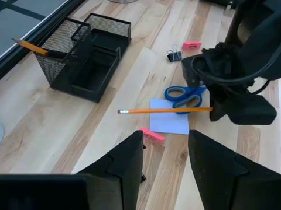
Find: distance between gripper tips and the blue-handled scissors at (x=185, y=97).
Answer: 30.8 cm
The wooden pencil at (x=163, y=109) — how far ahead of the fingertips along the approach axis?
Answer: 26.2 cm
